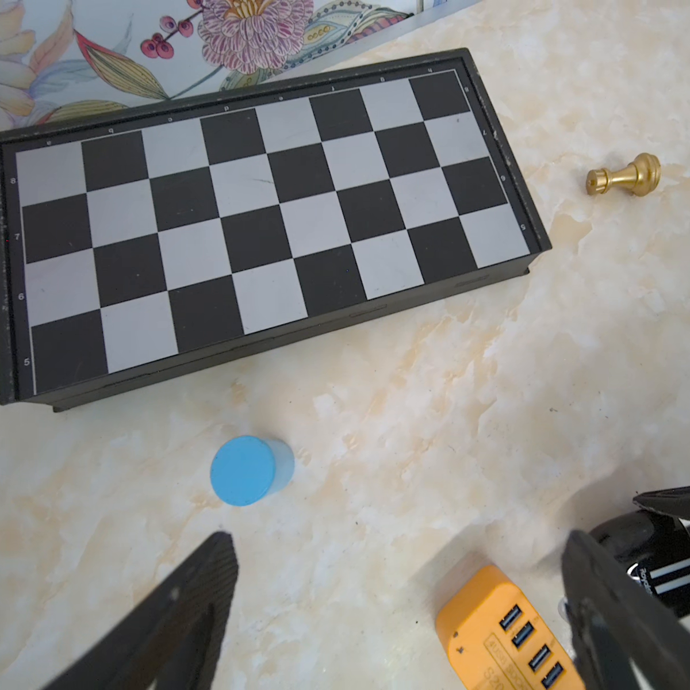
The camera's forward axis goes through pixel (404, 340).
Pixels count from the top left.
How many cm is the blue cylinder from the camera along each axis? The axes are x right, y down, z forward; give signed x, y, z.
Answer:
(-7.1, 5.9, 18.0)
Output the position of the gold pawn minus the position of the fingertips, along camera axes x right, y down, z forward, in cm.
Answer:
(17.1, -16.6, 20.1)
